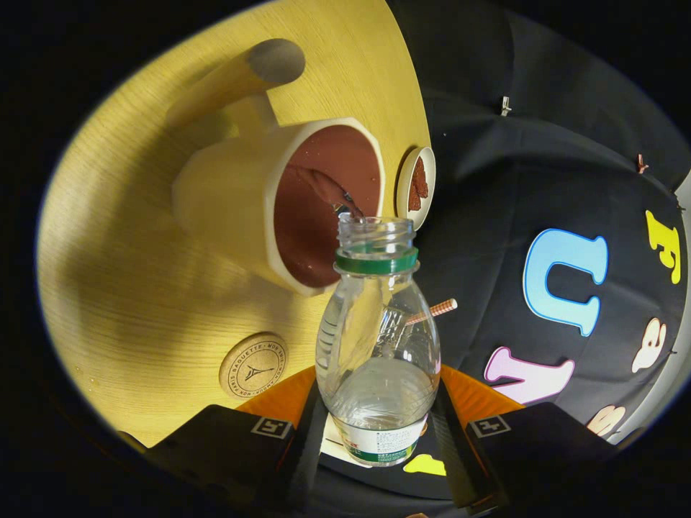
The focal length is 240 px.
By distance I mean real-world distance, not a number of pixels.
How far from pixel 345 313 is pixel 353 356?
0.067ft

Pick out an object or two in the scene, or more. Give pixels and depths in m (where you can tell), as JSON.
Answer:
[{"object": "clear plastic bottle", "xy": [377, 338]}, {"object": "round wooden coaster", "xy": [253, 365], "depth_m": 0.218}, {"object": "small white dish", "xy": [416, 188], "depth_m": 0.462}, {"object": "striped straw", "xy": [435, 309]}, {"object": "cream cup", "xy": [276, 198]}, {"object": "wooden table", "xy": [117, 274]}]

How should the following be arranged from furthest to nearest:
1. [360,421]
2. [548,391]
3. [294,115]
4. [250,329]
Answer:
1. [548,391]
2. [250,329]
3. [294,115]
4. [360,421]

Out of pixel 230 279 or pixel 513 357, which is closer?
pixel 230 279

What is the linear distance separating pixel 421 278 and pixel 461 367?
303mm

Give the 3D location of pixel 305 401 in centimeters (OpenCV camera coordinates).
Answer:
(-2.2, 7.5, 8.9)

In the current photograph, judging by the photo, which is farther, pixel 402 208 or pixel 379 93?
pixel 402 208

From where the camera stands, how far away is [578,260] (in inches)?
16.50

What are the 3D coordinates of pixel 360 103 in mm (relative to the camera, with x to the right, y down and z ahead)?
(8, -240, 250)

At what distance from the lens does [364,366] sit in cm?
8.5

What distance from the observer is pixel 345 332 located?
89 mm

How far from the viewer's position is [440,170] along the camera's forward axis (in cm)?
72.8

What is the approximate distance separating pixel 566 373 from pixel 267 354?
2.377 ft

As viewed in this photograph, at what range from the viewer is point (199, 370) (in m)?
0.162

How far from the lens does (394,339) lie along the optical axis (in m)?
0.085

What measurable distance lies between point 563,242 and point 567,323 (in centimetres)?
27.0

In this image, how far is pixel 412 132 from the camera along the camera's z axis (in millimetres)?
418

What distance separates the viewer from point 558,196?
498 millimetres
